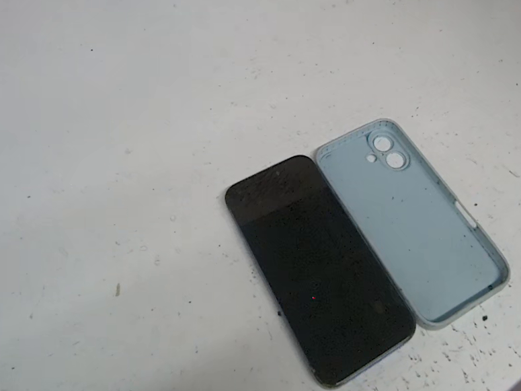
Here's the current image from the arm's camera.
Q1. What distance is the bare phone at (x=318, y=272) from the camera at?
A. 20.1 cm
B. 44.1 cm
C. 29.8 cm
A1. C

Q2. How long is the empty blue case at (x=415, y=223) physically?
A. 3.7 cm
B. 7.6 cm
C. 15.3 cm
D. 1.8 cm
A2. C

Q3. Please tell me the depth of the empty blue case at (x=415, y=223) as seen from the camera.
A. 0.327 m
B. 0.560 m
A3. A

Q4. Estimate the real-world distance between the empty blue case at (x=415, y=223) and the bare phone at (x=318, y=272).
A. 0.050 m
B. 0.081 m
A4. B

